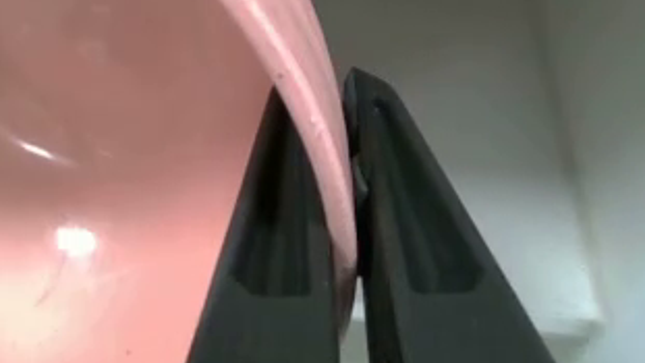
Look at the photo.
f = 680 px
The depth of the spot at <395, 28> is 16 in.
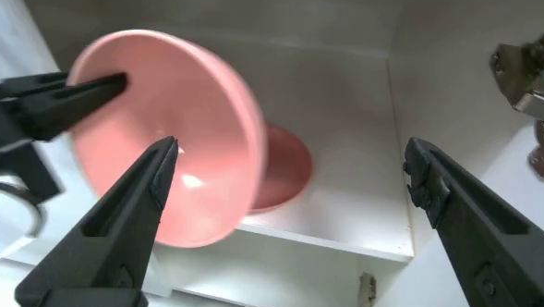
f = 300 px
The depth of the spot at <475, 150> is 11 in.
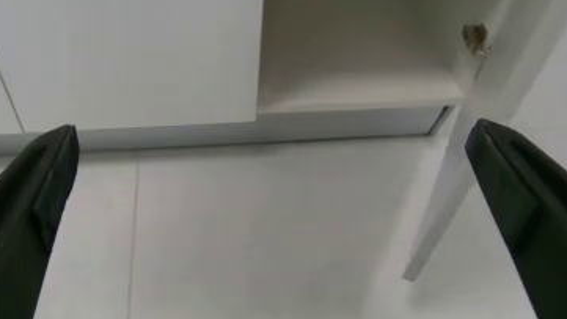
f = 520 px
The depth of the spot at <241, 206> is 35 in.
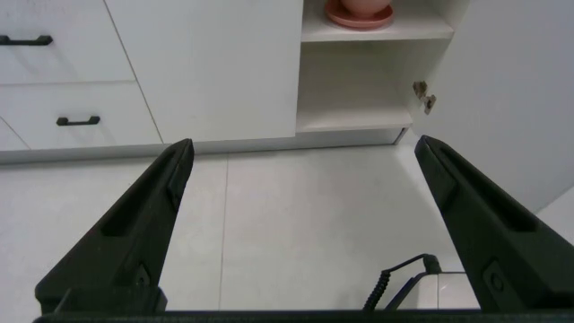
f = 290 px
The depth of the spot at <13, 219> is 32 in.
